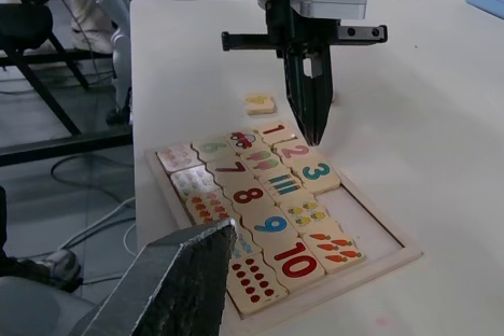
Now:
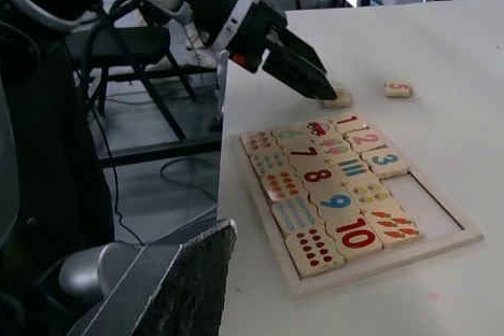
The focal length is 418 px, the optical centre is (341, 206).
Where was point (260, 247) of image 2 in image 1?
hidden
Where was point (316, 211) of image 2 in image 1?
[250, 237]
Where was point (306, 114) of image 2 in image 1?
[228, 123]
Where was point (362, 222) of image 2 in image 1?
[301, 247]
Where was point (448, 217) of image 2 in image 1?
[387, 234]
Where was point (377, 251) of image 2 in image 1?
[320, 278]
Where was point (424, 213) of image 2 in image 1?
[363, 232]
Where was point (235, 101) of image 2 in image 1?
[146, 110]
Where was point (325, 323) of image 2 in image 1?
out of view
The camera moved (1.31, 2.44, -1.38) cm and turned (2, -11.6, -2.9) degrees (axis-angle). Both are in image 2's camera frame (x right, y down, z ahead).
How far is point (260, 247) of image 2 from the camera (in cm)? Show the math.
Match in image 1: hidden, so can't triangulate
Depth by eye ≈ 26.9 cm
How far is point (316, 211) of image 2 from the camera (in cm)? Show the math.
Match in image 1: (250, 237)
Lens distortion: small
Corrected for the turn = (250, 237) rotated by (-2, 11.6, 2.9) degrees = (334, 248)
Parallax in y = 248 - 211 = 37 px
Pixels from centre = 248 - 206 = 42 px
Depth = (focal length × move down - pixels from centre × move ahead) / parallax = (418 × 2.44 - 42 × (-1.38)) / 37 = (1019.92 - (-57.96)) / 37 = 1077.88 / 37 = 29.1 cm
